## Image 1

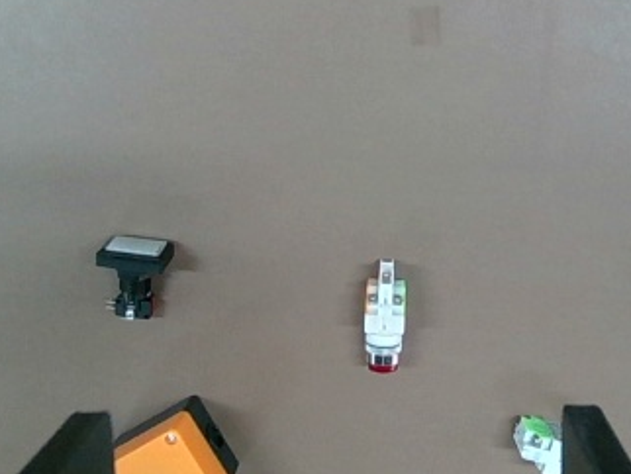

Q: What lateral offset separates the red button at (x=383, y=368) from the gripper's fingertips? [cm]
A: It comes to 0.4 centimetres to the right.
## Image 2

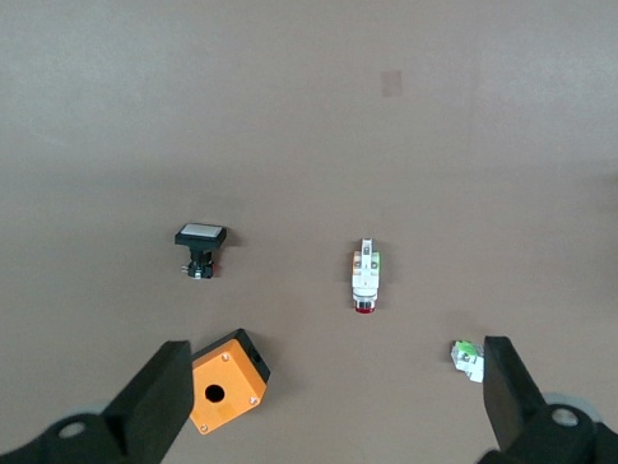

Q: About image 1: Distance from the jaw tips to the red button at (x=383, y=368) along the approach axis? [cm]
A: Around 40.9 centimetres forward.
